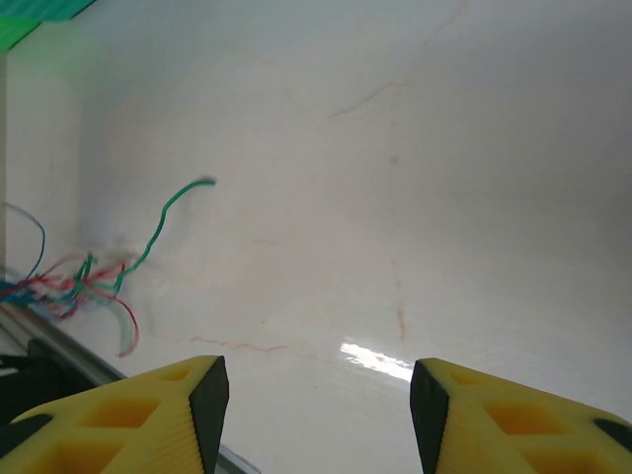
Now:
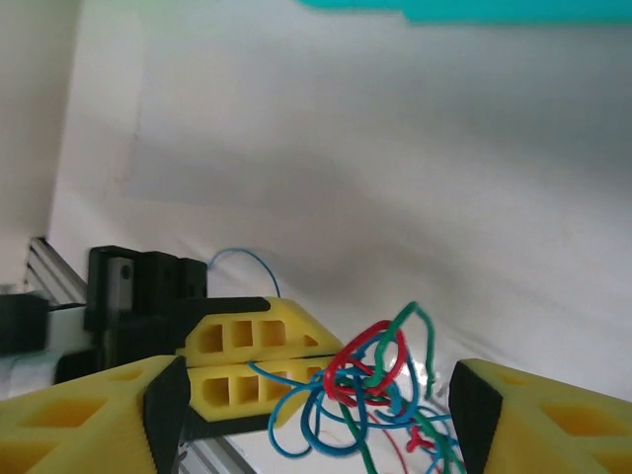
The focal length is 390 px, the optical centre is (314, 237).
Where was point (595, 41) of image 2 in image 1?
out of view
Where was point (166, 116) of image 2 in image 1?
[67, 138]
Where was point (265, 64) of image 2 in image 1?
[116, 66]
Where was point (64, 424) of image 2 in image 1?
on the gripper
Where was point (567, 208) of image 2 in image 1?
[284, 73]
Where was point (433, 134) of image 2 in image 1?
[210, 63]
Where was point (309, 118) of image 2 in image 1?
[146, 91]
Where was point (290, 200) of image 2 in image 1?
[146, 159]
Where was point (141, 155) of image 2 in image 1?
[57, 178]
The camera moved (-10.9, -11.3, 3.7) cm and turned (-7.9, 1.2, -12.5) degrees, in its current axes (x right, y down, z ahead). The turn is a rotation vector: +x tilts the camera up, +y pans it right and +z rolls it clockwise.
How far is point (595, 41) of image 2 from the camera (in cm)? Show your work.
In image 1: out of view, so can't triangulate
Depth ≈ 16.3 cm
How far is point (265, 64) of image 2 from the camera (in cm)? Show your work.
In image 1: (116, 66)
Lens distortion: small
With the camera's turn undone = (116, 66) rotated by (7.9, -1.2, 12.5) degrees = (141, -50)
Shift in x = 141 - 265 = -124 px
Pixels from centre = 141 - 314 = -173 px
Depth = (focal length × move right - pixels from centre × move ahead) / shift = (390 × (-10.9) - (-173) × 3.7) / (-124) = (-4251 - (-640.1)) / (-124) = -3610.9 / (-124) = 29.1 cm
